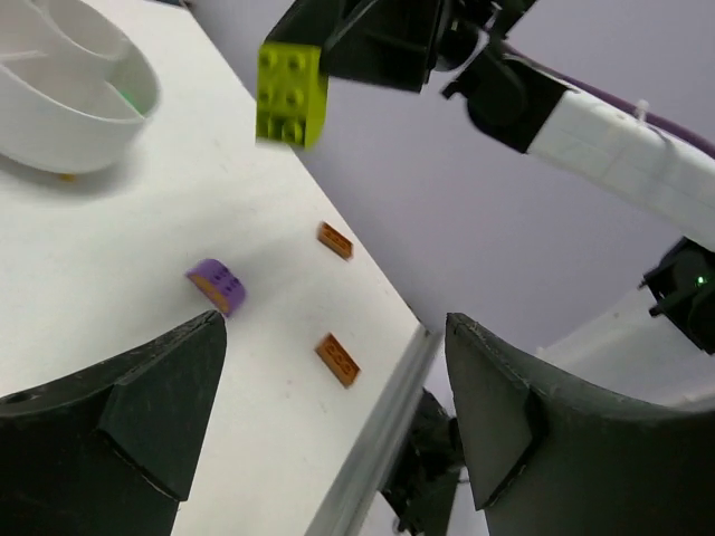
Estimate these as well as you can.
Exceeds 2 cm in width: the green lego? Answer yes or no.
yes
The purple brick, length end to end? No need to be exact. Reply in plain English.
Around 6 cm, longest side.
Measure the width of the purple brick from the image. No need to be exact. Reply in plain English.
Maybe 3 cm.
Could you tell me how far apart the white dish located at [78, 84] and the purple brick located at [212, 278] really are? No need to be exact. Reply in plain English.
Close to 20 cm.
Compare the depth of the white dish and the green lego. Which is farther? Reply in plain English.
The white dish is the more distant one.
